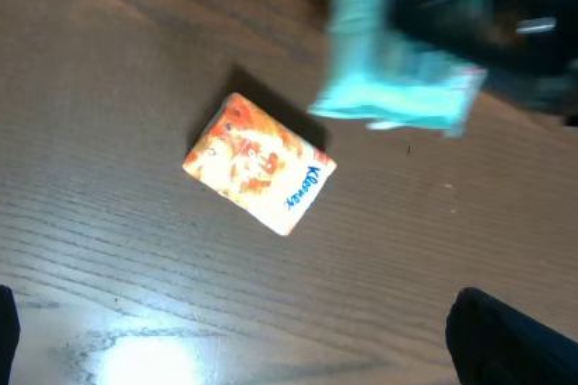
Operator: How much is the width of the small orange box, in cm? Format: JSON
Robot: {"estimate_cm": 5.2}
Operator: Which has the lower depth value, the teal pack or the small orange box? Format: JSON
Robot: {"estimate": "teal pack"}
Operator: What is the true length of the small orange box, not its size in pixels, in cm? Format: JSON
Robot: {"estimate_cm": 7.3}
